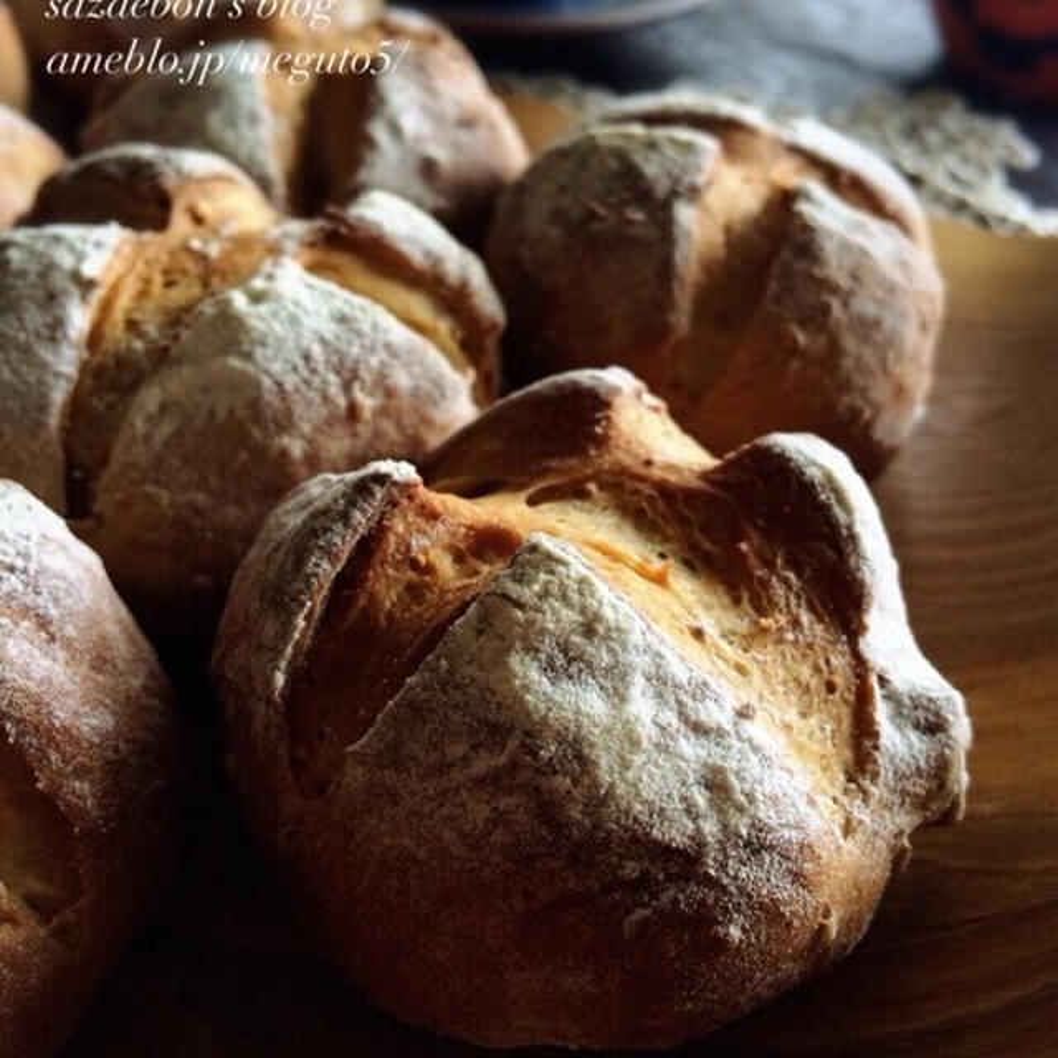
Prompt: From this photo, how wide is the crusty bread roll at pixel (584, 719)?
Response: 9.0 cm

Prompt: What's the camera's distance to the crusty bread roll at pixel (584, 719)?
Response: 26.3 cm

